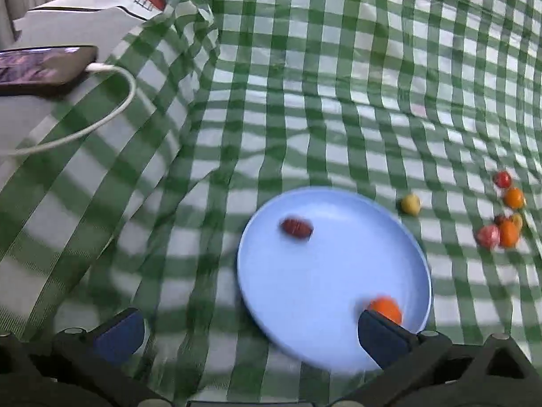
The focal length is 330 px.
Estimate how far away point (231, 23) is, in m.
0.498
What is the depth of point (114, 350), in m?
0.102
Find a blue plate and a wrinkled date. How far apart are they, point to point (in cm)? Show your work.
Blue plate: at (306, 292), depth ≈ 30.4 cm
Wrinkled date: at (298, 228), depth ≈ 32.9 cm
Offset across the image ≈ 6.0 cm
Depth offset = 32.9 − 30.4 = 2.5 cm
Total distance = √(offset across the image² + depth offset²) = √(6.0² + 2.5²) = 6.5 cm
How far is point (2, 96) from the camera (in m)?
0.203
